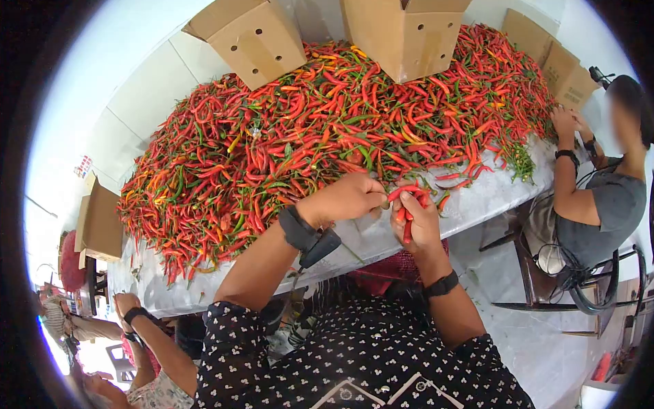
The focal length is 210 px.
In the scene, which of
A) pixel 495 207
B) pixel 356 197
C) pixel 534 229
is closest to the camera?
pixel 356 197

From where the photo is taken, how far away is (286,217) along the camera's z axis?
0.27 metres

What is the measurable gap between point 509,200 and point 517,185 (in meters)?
0.06

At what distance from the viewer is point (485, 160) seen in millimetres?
370

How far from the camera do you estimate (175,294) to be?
0.39 m

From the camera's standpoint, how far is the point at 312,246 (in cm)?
30.0

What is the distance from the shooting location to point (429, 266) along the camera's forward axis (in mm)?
295

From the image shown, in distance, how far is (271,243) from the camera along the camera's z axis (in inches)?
10.72

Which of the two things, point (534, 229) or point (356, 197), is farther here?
point (534, 229)

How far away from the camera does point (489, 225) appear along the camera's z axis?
3.222 ft

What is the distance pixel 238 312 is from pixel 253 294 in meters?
0.04

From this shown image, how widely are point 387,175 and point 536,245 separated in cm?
70.7

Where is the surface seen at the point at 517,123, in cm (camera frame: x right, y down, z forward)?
(51.0, -23.6, 36.5)

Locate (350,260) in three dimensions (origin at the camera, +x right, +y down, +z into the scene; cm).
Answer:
(4.0, 9.6, 35.2)

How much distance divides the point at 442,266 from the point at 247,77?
538 mm

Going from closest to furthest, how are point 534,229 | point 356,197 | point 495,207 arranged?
point 356,197 < point 495,207 < point 534,229

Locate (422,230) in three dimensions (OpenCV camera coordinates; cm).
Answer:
(14.3, 3.8, 29.1)

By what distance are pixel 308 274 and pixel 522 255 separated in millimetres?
833

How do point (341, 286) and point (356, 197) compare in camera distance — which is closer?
point (356, 197)

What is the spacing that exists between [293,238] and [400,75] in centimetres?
36.8

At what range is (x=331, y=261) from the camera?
14.06 inches

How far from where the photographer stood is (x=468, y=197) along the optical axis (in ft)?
1.16
